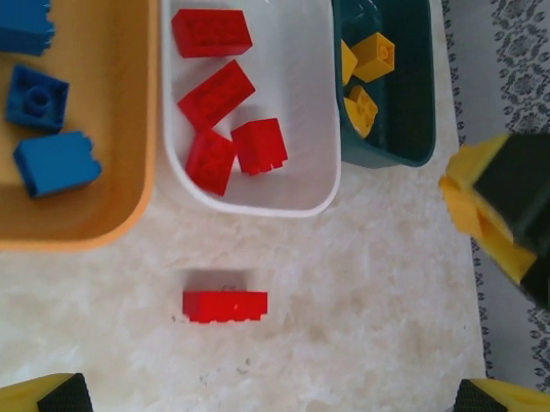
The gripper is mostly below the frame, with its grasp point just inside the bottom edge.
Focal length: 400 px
<question>lateral offset of the orange tray seen at x=103, y=51 from the end effector's fingertips. (Unit: mm) Number only. Positive means right.</question>
<answer>-126</answer>
<question>Advance the TCP 790 millimetres along its approach direction: would it remain short of the white tray seen at x=288, y=64? Write 1 for yes and 0 for no.</question>
<answer>0</answer>
<question>Can you tell me how I should move the hand, sideways, vertically and forward or back, to get to the blue brick seen at x=55, y=163 (mm)? Number only. Count right and up and forward as positive.</question>
<answer>(-134, +11, +175)</answer>
